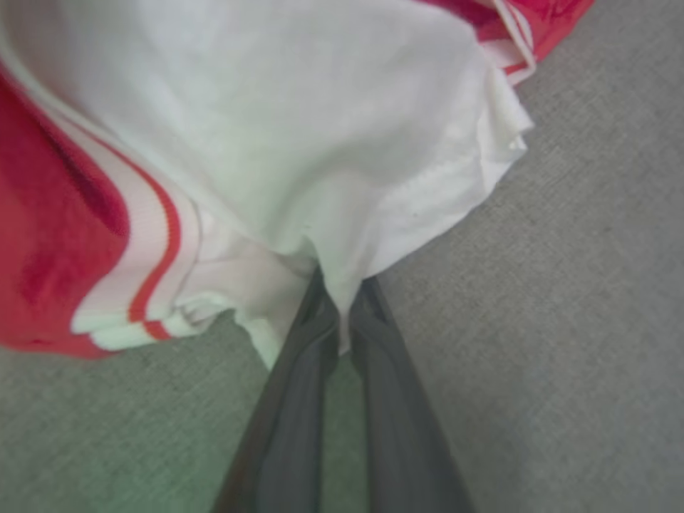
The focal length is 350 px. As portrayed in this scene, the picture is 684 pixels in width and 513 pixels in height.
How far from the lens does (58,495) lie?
8.6 centimetres

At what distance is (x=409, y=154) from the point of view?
0.08 meters

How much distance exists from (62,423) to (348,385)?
72 millimetres

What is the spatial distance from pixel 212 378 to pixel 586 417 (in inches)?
4.18

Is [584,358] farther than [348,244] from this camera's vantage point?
Yes

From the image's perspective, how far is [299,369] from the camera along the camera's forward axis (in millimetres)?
68

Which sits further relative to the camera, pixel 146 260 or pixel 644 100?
pixel 644 100

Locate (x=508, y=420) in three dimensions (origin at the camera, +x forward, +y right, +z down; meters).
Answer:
(0.096, 0.047, 0.046)

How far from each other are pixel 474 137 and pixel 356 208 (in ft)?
0.12

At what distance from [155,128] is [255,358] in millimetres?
61

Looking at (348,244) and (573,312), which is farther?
(573,312)

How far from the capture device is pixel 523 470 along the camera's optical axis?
96 millimetres

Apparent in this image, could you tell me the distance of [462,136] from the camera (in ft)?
0.28

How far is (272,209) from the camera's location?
8.2 centimetres

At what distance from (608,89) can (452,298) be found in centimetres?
9.2

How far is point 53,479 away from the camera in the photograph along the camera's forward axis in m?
0.09

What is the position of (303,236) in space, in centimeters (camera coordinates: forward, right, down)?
(8.2, -0.9, -0.5)

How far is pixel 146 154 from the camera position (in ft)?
0.27

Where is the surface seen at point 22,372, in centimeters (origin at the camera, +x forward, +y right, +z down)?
(9.0, -8.1, 3.0)

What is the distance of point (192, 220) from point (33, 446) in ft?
0.23

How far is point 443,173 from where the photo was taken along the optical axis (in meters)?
0.09
